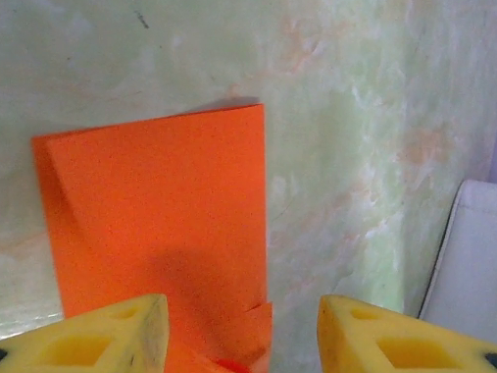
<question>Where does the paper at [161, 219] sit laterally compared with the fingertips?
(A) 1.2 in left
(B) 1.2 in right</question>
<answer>A</answer>
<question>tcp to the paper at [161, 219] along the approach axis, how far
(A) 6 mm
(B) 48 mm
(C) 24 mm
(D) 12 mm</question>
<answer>B</answer>
